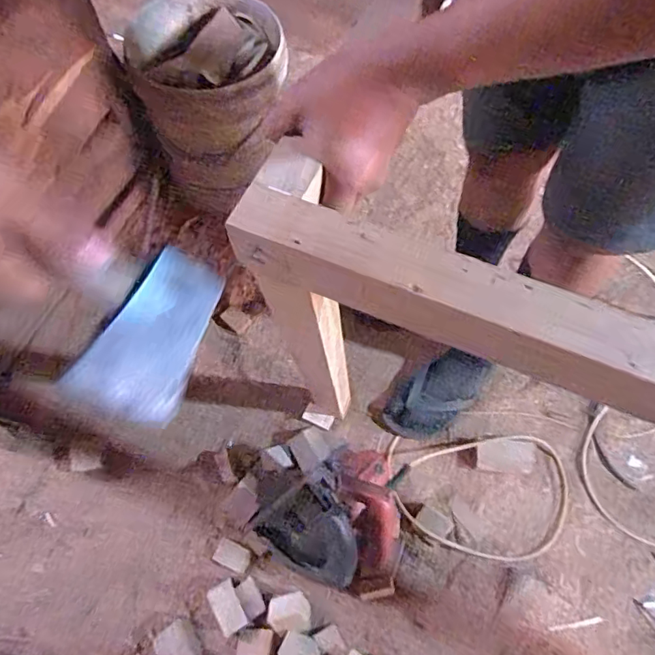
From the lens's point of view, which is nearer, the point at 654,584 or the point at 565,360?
the point at 654,584

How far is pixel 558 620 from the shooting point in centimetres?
78.1

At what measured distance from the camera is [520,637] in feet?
2.489

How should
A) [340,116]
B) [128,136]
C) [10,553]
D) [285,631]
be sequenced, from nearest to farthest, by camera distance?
[340,116] → [285,631] → [10,553] → [128,136]

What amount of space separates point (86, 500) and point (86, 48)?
816 millimetres

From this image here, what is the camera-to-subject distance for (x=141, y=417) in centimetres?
32.1

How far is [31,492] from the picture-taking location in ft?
3.258

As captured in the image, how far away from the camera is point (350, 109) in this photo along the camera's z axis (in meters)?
0.379

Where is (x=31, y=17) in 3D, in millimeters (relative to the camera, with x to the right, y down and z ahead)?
(-462, -485, 811)

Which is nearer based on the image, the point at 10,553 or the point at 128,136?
the point at 10,553

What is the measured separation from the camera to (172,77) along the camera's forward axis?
1119mm

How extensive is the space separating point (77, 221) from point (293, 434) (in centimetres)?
61.2

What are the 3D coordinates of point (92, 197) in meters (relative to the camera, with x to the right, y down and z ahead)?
(-0.475, -0.264, 1.051)

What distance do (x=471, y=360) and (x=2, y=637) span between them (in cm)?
96.6

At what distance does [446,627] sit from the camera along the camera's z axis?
0.788 metres

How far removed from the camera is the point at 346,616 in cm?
82.6

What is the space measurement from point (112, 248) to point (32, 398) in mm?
358

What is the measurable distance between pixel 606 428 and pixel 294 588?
0.636 m

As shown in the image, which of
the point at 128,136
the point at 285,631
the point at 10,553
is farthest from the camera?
the point at 128,136

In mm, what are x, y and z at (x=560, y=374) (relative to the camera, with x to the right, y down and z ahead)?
(460, 93, 1024)

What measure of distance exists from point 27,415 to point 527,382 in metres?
0.965

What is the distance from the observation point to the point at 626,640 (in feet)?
2.573

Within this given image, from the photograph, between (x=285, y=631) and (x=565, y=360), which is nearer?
(x=285, y=631)
